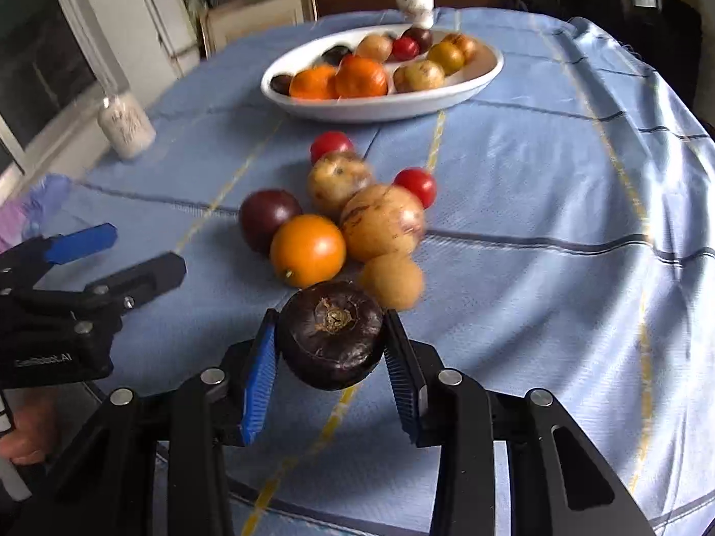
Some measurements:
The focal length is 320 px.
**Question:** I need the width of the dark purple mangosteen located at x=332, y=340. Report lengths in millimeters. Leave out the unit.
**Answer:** 39

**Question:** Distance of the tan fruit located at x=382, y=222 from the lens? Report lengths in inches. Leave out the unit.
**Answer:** 6

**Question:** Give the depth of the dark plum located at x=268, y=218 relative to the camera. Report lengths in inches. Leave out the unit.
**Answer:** 7

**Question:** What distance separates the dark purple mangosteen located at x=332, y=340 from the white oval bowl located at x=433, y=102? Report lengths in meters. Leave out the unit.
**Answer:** 0.20

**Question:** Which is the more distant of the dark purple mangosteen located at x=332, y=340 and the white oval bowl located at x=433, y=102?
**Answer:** white oval bowl

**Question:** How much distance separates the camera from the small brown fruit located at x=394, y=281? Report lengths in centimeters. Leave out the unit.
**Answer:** 14

